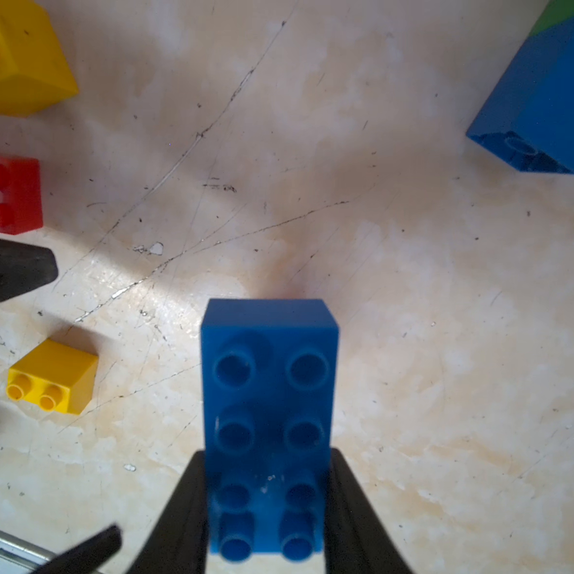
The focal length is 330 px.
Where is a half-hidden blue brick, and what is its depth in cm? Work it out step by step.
Pixel: (267, 342)
Opposite edges: (205, 430), (330, 430)
Size in pixels = 330 − 205 = 125 px
True size ≈ 3.1 cm
Distance = focal length × true size ÷ size in pixels = 330 × 3.1 ÷ 125 = 8.2 cm
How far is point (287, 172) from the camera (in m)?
0.154
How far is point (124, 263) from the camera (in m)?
0.172
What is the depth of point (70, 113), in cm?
15.0
